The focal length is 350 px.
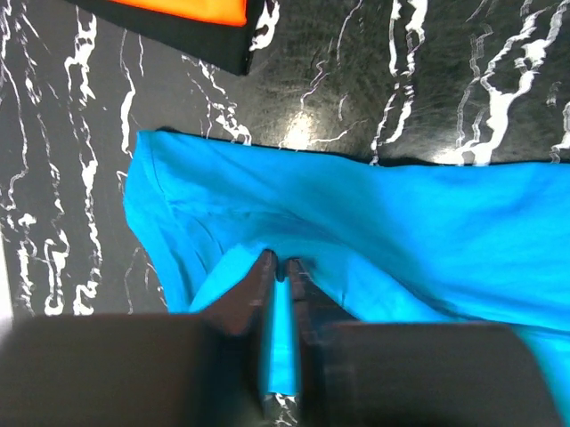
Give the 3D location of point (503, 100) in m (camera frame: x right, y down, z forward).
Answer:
(0.124, -0.067, 0.196)

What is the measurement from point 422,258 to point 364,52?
13.7 cm

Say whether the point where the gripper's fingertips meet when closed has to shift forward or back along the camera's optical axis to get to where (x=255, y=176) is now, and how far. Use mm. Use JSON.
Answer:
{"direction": "forward", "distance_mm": 94}

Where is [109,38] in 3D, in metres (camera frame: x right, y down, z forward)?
(-0.128, -0.129, 0.249)

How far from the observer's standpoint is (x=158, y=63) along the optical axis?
24.6cm

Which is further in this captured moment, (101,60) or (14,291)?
(14,291)

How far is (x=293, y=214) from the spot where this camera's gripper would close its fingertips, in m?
0.101

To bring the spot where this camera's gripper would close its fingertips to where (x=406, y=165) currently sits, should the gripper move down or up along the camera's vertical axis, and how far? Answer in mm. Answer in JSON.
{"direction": "up", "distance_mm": 51}

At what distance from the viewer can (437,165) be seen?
216mm

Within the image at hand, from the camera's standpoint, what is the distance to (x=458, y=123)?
8.12 inches

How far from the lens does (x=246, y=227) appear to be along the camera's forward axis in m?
0.261

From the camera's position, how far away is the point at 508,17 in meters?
0.183

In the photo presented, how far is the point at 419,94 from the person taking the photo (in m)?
0.207

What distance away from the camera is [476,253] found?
0.221m

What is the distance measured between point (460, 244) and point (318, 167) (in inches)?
4.10

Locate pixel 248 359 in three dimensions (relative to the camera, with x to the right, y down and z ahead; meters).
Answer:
(-0.008, 0.028, 0.068)

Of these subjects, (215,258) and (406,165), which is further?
(215,258)

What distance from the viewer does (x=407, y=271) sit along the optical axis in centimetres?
23.8

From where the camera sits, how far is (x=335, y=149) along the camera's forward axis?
9.13 inches

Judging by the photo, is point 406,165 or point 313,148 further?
point 313,148

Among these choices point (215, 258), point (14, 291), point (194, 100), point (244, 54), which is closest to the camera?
point (244, 54)

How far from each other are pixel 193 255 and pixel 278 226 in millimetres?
85

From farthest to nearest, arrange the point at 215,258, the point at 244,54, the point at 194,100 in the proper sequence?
the point at 215,258 → the point at 194,100 → the point at 244,54

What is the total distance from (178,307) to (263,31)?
0.770 feet

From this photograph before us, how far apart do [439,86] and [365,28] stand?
56mm

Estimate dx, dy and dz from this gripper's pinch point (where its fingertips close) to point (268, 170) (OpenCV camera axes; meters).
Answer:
(-0.010, -0.051, 0.091)

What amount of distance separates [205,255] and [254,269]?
0.578ft
